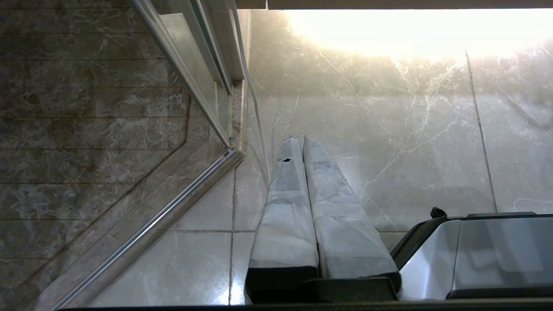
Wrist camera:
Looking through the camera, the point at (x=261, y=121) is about 66.2 centimeters away.
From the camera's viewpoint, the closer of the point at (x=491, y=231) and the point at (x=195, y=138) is the point at (x=491, y=231).
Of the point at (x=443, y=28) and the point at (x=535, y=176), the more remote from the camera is the point at (x=443, y=28).
